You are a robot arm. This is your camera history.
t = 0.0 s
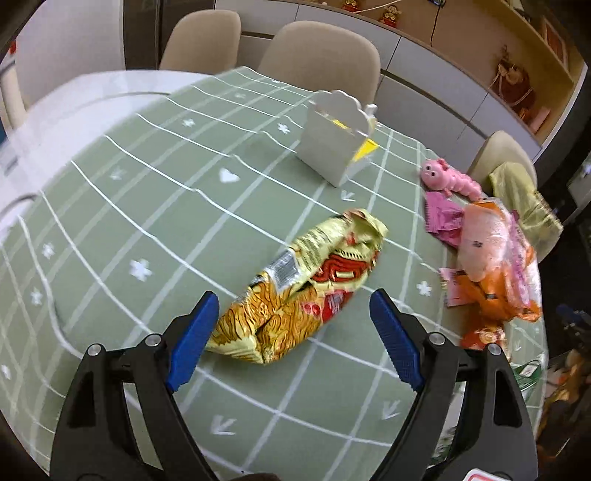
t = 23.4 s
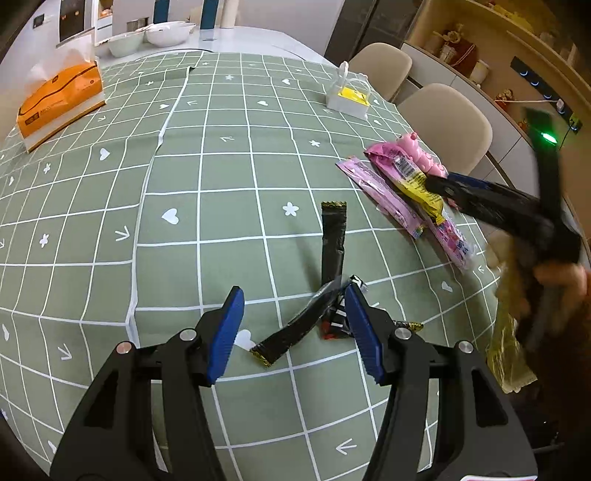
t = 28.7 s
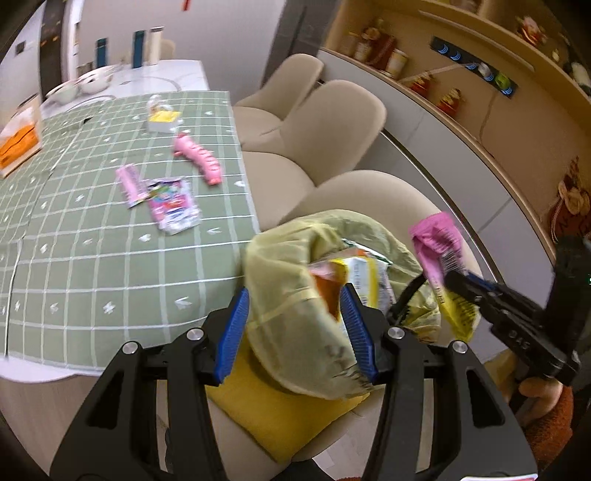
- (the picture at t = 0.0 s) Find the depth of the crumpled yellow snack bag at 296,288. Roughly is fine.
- 118 mm.
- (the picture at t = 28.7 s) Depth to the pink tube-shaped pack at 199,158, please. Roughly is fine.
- 351 mm.
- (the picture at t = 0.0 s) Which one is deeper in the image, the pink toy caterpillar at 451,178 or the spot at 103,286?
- The pink toy caterpillar at 451,178.
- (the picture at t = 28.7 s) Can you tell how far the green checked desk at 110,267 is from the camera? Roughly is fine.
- 219 mm.
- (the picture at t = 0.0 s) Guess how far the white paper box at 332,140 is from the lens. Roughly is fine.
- 174 mm.
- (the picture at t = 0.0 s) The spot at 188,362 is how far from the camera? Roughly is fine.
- 70 mm.
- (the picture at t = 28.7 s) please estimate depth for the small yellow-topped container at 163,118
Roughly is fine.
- 387 mm.
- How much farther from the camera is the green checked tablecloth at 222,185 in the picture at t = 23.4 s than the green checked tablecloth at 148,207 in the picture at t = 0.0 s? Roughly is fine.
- 38 mm.
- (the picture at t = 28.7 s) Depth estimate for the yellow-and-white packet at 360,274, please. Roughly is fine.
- 234 mm.
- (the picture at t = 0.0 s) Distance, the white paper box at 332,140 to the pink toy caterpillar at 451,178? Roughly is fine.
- 180 mm.
